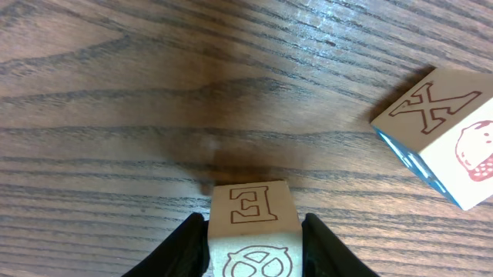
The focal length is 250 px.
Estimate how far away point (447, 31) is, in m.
0.087
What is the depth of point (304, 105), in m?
0.095
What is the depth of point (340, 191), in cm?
11.0
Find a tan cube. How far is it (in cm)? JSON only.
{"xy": [254, 235], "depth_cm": 7.9}
